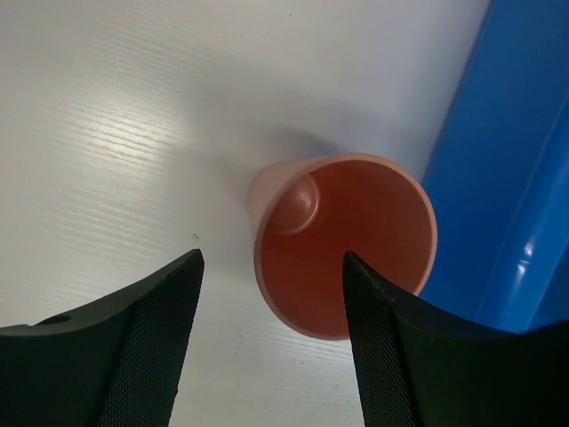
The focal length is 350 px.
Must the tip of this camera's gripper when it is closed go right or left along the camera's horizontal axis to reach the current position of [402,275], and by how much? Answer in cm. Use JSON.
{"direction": "right", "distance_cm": 6.6}

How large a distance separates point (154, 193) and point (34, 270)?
0.332 ft

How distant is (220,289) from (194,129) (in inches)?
4.96

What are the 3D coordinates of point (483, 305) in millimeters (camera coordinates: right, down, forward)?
(96, 43, 167)

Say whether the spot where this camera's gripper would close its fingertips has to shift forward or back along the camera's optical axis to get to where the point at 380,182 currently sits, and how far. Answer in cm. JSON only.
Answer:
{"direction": "forward", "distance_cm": 3.0}

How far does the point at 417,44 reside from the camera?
27.3 centimetres

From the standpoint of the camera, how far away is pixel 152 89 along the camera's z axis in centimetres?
23.8

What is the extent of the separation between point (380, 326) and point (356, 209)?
5.63 inches

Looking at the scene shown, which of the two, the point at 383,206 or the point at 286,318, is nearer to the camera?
the point at 286,318

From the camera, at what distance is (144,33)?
22.9cm

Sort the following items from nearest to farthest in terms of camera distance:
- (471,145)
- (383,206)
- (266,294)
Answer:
(266,294)
(383,206)
(471,145)

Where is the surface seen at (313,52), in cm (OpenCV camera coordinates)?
(2.1, -12.1, 25.6)

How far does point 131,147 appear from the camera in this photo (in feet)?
0.796

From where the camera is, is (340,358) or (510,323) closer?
(510,323)

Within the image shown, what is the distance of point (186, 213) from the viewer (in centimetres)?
26.2

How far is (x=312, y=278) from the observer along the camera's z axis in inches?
8.25

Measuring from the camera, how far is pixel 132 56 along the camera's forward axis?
231mm

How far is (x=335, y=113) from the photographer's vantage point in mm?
270

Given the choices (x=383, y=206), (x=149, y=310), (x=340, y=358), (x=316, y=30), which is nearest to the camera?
(x=149, y=310)

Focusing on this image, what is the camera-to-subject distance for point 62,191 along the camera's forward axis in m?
0.239

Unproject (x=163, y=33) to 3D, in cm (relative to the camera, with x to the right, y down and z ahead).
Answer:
(-8.1, -12.3, 23.2)

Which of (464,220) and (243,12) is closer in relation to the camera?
(464,220)

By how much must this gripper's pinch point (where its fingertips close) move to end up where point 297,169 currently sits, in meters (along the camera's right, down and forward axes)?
(0.012, -0.037, 0.002)

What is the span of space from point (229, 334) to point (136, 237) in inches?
4.33

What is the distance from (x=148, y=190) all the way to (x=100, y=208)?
0.117ft

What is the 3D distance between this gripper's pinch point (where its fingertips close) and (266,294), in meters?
0.017

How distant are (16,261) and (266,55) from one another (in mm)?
229
